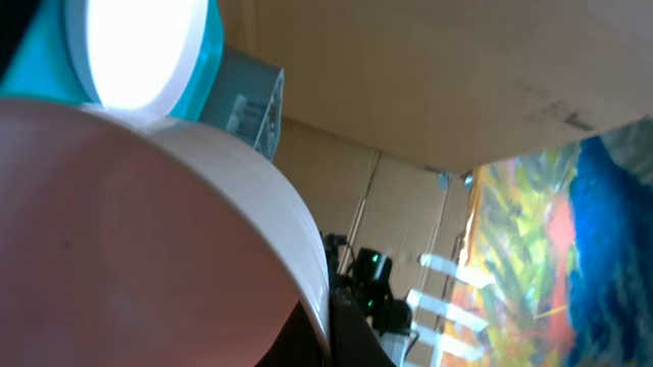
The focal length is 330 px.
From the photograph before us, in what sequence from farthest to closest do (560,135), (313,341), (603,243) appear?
(603,243) → (560,135) → (313,341)

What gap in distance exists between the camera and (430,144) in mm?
1016

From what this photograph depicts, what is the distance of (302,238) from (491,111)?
0.784 m

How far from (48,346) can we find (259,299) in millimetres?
72

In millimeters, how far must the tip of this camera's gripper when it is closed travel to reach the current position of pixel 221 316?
47

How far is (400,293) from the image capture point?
1170mm

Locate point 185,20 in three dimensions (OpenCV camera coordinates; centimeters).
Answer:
(-14.2, -16.3, 32.7)

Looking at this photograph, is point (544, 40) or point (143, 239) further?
point (544, 40)

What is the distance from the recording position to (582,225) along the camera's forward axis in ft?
4.262

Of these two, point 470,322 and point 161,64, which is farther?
point 470,322

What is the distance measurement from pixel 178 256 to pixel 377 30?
0.595 m

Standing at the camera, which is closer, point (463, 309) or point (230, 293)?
point (230, 293)

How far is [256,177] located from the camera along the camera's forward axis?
0.084 metres

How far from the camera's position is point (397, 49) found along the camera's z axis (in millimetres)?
640

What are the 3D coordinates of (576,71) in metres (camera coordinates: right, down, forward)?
(0.417, -0.189, 0.549)

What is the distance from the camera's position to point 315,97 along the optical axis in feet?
3.123

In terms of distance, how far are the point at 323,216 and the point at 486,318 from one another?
69.8cm

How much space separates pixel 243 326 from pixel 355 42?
2.106ft

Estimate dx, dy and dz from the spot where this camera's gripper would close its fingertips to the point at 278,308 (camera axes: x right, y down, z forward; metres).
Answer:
(-0.016, 0.009, 0.018)

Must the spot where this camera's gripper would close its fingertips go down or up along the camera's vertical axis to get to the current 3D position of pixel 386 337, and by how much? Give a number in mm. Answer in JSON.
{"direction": "down", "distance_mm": 253}

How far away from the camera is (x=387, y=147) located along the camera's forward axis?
3.793ft

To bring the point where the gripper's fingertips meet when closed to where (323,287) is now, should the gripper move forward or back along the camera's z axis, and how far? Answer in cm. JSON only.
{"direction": "back", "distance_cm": 1.7}

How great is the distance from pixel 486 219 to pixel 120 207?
1330mm

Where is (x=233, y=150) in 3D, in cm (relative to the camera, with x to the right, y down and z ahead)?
(-2.5, -0.9, 8.7)

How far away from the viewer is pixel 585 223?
51.26 inches

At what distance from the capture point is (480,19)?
1.677 ft

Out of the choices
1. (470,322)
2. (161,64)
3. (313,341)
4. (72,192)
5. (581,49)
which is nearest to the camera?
(313,341)
